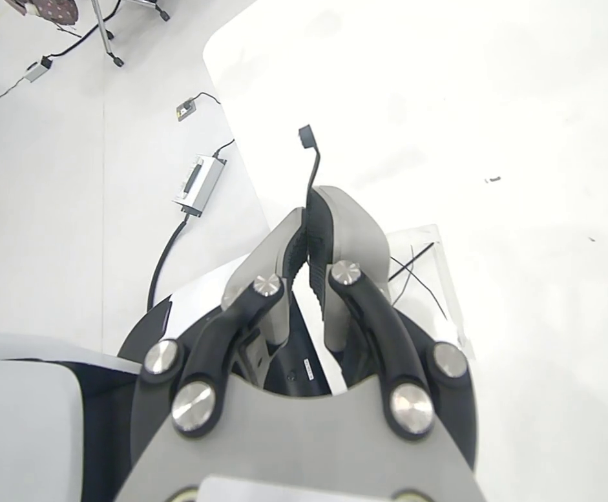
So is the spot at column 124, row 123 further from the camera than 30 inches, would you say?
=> Yes
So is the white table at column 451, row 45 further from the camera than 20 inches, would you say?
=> No
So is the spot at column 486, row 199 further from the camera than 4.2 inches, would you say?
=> Yes
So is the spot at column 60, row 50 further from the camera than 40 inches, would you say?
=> Yes
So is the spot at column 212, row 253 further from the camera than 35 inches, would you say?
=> Yes
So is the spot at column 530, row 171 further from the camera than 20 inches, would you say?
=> No
